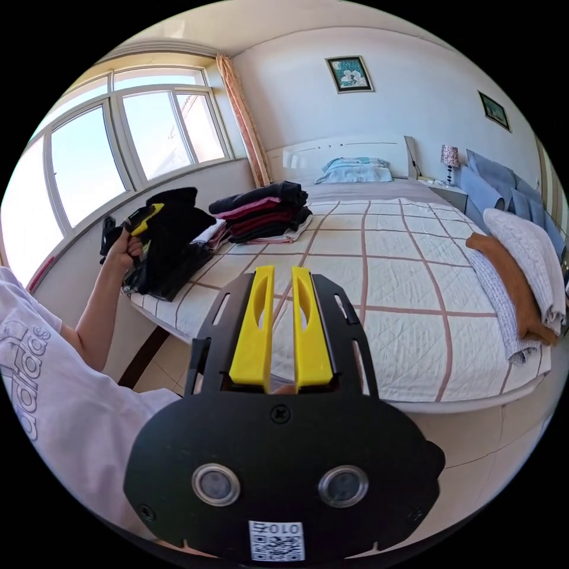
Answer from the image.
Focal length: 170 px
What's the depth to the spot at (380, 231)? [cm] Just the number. 56
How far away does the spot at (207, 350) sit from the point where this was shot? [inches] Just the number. 3
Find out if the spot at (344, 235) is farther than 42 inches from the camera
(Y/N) N
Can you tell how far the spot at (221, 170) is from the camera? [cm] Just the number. 152
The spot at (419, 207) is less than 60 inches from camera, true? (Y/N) Y
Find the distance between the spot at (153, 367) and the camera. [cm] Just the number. 110
